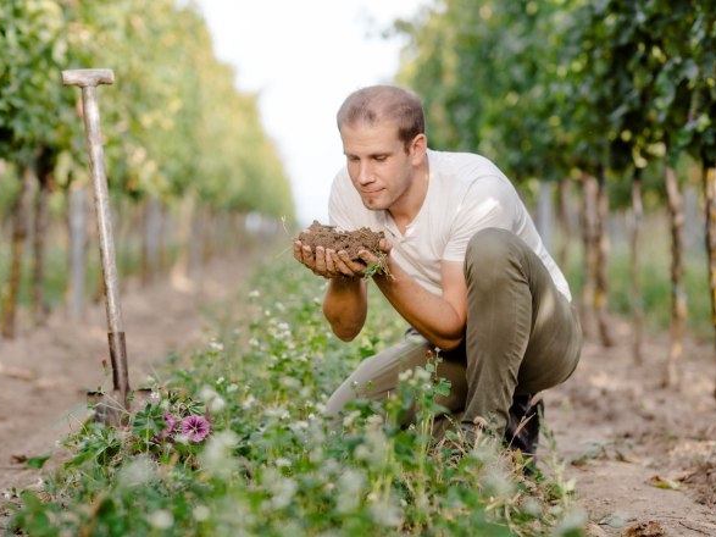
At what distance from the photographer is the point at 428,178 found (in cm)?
353

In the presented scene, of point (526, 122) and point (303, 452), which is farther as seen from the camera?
point (526, 122)

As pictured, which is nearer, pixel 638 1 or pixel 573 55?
pixel 638 1

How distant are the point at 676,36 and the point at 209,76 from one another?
1590cm

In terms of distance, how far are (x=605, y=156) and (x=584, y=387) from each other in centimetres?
212

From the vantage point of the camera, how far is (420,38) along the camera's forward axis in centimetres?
1609

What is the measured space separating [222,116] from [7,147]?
613 inches

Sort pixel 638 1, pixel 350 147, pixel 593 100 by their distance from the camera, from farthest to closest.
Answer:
pixel 593 100 → pixel 638 1 → pixel 350 147

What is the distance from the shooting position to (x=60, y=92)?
8.01 m

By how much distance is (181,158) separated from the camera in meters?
15.0

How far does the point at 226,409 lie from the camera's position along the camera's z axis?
317 cm

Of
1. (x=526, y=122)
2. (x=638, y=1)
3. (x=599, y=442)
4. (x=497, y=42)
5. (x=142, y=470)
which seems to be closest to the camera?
(x=142, y=470)

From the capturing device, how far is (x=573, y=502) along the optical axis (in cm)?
300

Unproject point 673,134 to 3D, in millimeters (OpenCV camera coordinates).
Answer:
(1995, -843, 5568)

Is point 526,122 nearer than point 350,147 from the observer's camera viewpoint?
No

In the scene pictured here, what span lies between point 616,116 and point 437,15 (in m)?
9.90

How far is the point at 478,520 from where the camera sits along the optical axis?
2216 mm

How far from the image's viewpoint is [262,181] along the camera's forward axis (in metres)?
35.9

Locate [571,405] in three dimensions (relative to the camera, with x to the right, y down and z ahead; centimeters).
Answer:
(149, 96, 614)

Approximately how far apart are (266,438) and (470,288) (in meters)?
1.09

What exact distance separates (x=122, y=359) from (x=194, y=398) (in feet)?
1.96

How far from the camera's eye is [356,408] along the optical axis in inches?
112

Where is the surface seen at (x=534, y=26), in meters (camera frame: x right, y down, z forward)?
(1.99, -2.72, 9.90)
